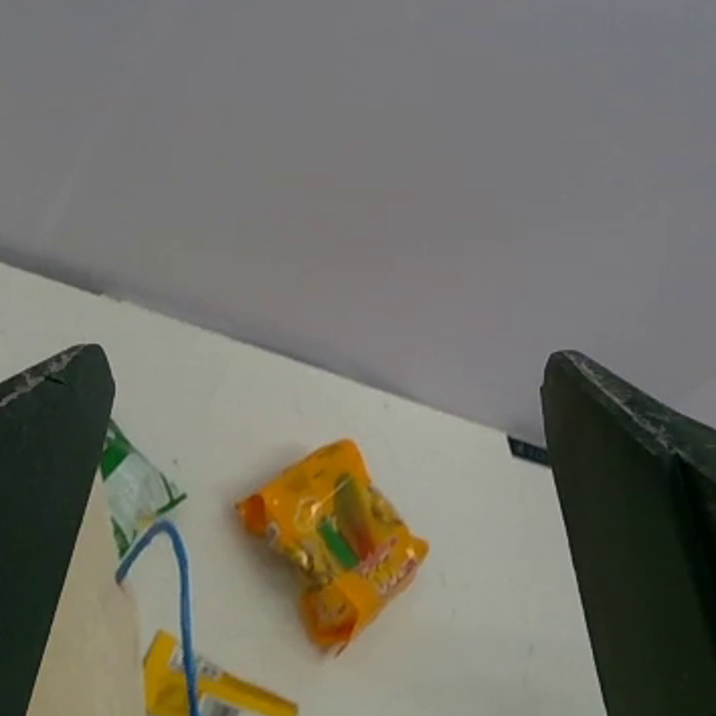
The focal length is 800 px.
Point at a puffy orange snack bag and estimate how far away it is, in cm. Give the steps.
Pixel: (322, 516)
Edges: (285, 470), (381, 608)
Apparent span = sqrt((381 - 285)^2 + (608 - 470)^2) = 168 px
True span ≈ 14.8 cm
Distance = focal length * true span / apparent span = 800 * 14.8 / 168 = 70.5 cm
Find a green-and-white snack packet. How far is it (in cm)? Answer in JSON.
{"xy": [144, 492], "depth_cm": 66.6}
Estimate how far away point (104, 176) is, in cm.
72.3
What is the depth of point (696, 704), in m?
0.083
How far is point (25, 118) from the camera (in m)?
0.670
